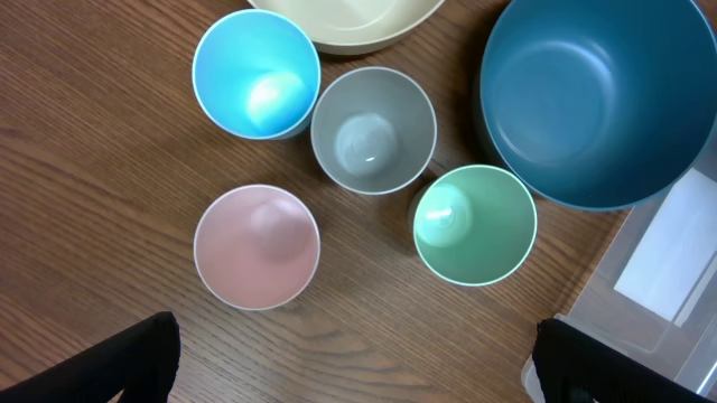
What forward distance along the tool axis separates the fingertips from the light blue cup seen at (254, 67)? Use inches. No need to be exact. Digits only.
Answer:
9
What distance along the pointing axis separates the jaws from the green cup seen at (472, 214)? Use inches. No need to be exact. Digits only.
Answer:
8
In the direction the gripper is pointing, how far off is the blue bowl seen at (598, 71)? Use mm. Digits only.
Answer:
254
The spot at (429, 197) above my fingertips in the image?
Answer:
Yes
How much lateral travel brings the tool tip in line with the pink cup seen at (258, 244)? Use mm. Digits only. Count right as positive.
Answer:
-82
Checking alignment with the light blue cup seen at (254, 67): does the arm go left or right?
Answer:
left
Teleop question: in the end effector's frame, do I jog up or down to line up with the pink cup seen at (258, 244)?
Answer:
down
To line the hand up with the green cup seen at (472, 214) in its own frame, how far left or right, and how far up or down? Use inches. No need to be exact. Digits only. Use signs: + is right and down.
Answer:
4, 3
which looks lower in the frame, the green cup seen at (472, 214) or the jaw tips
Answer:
The jaw tips
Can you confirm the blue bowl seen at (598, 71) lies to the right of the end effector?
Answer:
Yes
